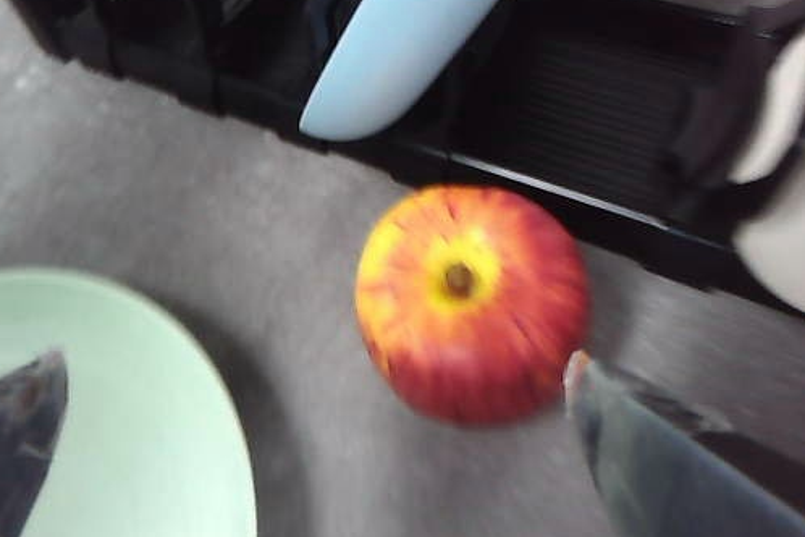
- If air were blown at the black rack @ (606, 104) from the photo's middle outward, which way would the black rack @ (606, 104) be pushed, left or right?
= right
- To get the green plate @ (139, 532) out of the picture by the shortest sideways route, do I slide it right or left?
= left
